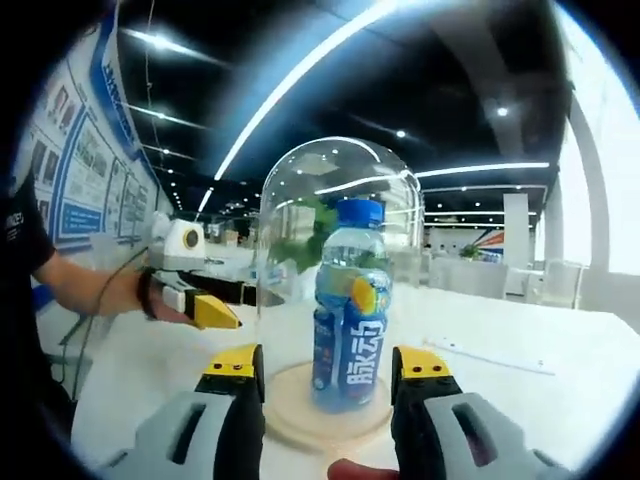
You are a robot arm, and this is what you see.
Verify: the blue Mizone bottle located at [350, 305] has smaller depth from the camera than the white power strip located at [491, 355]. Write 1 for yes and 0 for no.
1
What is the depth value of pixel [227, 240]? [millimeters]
3672mm.
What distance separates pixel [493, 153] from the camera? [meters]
2.597m.
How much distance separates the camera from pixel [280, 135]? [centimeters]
326.5cm.
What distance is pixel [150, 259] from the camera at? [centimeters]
21.2cm.
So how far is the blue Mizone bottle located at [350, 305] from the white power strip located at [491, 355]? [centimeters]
35.0cm.
